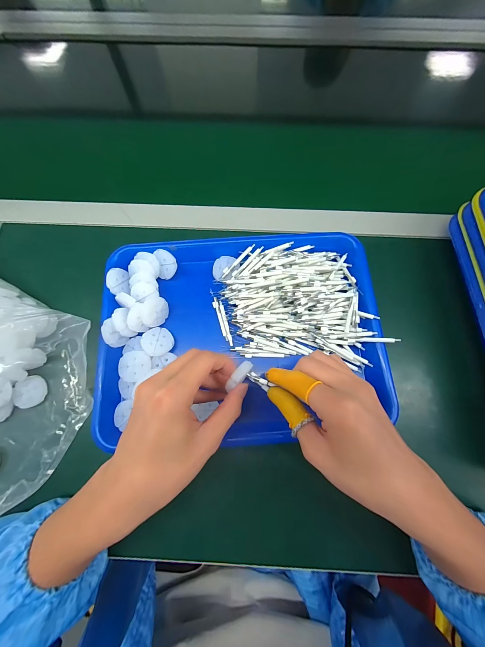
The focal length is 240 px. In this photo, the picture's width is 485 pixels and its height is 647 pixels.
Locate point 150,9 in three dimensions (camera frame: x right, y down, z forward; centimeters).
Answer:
(-32.3, -109.8, 84.5)

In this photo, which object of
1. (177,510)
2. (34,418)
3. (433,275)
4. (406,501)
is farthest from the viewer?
(433,275)

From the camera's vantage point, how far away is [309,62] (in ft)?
3.641

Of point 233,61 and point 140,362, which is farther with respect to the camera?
point 233,61

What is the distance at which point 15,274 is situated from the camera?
1.157 ft

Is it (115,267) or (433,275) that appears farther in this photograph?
(433,275)

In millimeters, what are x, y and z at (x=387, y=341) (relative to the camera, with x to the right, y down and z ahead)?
(165, 20, 275)

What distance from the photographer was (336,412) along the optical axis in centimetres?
17.2

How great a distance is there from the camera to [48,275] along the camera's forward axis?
367 millimetres

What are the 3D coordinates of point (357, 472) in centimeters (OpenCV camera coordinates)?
(8.2, 10.7, 17.3)

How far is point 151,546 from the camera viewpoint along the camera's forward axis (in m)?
0.253

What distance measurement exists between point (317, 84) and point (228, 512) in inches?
69.51

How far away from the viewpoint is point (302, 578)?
0.289 metres

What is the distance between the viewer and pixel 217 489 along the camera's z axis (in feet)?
0.840

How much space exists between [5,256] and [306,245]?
16.93 inches

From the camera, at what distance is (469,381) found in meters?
0.302

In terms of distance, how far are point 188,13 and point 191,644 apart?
161.9 cm

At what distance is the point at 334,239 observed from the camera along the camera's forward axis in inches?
12.49

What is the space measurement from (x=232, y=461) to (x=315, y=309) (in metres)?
0.198

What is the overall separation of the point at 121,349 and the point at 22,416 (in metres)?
0.142

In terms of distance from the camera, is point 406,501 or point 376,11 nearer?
point 406,501

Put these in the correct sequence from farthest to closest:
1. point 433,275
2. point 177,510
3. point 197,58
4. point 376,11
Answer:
point 197,58
point 376,11
point 433,275
point 177,510

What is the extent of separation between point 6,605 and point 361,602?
1.125 feet
